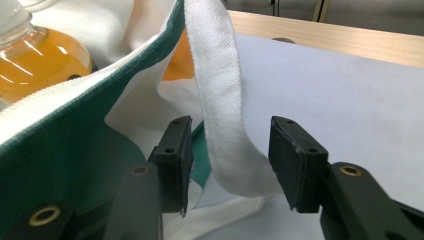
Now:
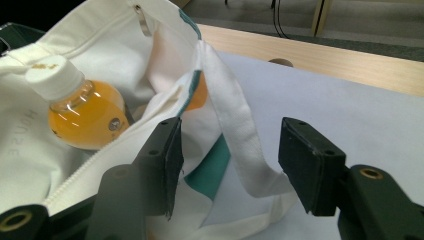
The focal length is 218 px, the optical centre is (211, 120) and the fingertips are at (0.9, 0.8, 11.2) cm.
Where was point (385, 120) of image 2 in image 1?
[405, 97]
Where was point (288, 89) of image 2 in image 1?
[291, 66]
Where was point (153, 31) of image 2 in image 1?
out of view
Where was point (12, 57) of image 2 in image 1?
out of view
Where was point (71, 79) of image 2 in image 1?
[8, 13]
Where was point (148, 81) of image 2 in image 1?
[129, 48]
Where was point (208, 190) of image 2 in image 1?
[198, 175]
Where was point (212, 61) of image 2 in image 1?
out of view
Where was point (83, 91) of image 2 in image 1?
[29, 35]
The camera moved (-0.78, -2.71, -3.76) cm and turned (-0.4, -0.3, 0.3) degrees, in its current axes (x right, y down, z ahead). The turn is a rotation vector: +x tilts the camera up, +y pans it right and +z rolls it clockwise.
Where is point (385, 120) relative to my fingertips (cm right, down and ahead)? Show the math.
In image 1: (405, 97)
Lens distortion: small
With the camera's turn undone = (405, 97) rotated by (0.4, 0.3, -0.3) degrees = (407, 94)
Shift in y = 94 - 120 = -26 px
Pixels from centre = 94 - 120 = -26 px
Depth = (focal length * move down - pixels from centre * move ahead) / shift = (218 * (-2.71) - (-26) * (-3.76)) / (-26) = (-590.78 - 97.76) / (-26) = -688.54 / (-26) = 26.5 cm
Right of the camera ~ 21.5 cm
Down from the camera ~ 0.0 cm
Offset = (right, down, depth) - fingertips = (21.5, 0.0, 26.5) - (0.9, 0.8, 11.2) = (20.6, -0.8, 15.3) cm
Between the fingers? no
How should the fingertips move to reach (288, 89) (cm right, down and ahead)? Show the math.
In image 1: (291, 66)
Lens distortion: small
With the camera's turn undone = (291, 66) rotated by (0.4, 0.3, -0.3) degrees = (292, 64)
Shift in y = 64 - 89 = -25 px
Pixels from centre = 64 - 120 = -56 px
Depth = (focal length * move down - pixels from centre * move ahead) / shift = (218 * (-2.71) - (-56) * (-3.76)) / (-25) = (-590.78 - 210.56) / (-25) = -801.34 / (-25) = 32.1 cm
Right of the camera ~ 11.5 cm
Down from the camera ~ -4.6 cm
Offset = (right, down, depth) - fingertips = (11.5, -4.6, 32.1) - (0.9, 0.8, 11.2) = (10.6, -5.4, 20.9) cm
Between the fingers? no
